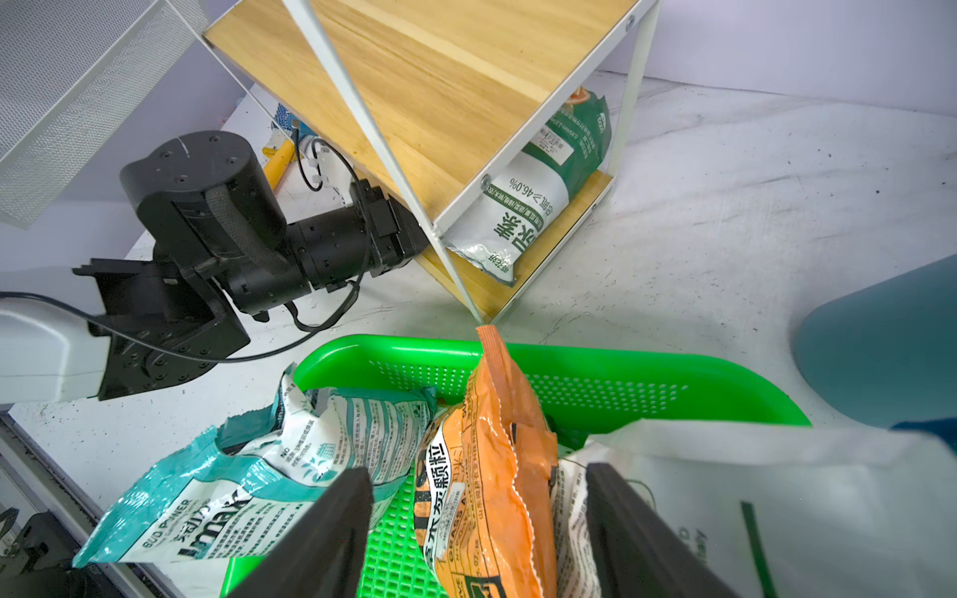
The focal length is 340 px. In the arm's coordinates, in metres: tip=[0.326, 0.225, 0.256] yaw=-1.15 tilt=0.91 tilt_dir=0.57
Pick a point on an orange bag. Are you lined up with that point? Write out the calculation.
Orange bag: pixel (486, 464)
Spot straight below the gripper: (505, 473)
Error right in the image ≈ -0.010 m
Error up in the image ≈ 0.003 m
Image right, in the arm's axes = (cos(yaw), sin(yaw)) = (cos(-1.15), sin(-1.15)) = (0.408, -0.913)
Image up, in the arm's axes = (-sin(yaw), cos(yaw)) = (0.913, 0.408)
Move = error right × image right + error up × image up = -0.010 × (0.408, -0.913) + 0.003 × (0.913, 0.408) = (-0.001, 0.010) m
Target = tip + move = (0.326, 0.225) + (-0.001, 0.010) = (0.325, 0.235) m
Distance to move = √((-0.001)² + 0.010²) = 0.010 m
Lined up (within 0.02 m)? 0.010 < 0.02, so yes
